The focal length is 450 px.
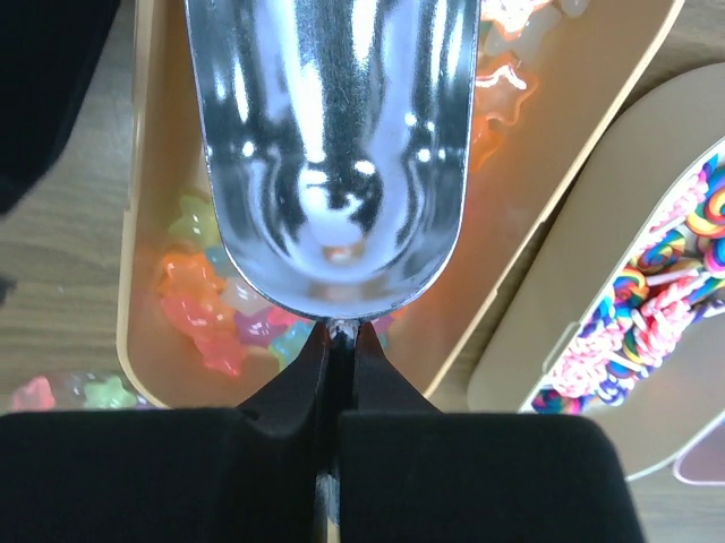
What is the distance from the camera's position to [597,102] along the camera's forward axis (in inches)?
4.46

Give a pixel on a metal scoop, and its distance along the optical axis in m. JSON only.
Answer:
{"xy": [334, 147], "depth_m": 0.094}

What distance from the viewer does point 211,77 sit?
0.088m

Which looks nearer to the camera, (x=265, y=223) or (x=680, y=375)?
(x=265, y=223)

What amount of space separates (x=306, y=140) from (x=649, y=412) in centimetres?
22.7

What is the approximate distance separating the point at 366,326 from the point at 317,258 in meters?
0.041

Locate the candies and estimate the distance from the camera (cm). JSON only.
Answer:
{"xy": [198, 300], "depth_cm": 16.0}

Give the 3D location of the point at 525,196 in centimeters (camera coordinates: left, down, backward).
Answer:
(-4.8, -2.3, -13.3)

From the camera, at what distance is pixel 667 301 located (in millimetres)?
170

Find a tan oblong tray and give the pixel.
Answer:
(142, 226)

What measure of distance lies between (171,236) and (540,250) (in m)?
0.134

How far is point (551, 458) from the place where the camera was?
3.2 cm

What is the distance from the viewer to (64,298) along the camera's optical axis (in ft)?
0.548

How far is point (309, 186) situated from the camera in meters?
0.097

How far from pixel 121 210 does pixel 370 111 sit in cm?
10.2

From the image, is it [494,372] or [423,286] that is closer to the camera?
[423,286]

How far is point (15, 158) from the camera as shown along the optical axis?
7.1cm

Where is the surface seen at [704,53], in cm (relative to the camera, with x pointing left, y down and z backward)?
(-10.8, -7.0, -14.0)

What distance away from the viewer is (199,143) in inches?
5.33

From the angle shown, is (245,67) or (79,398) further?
(79,398)
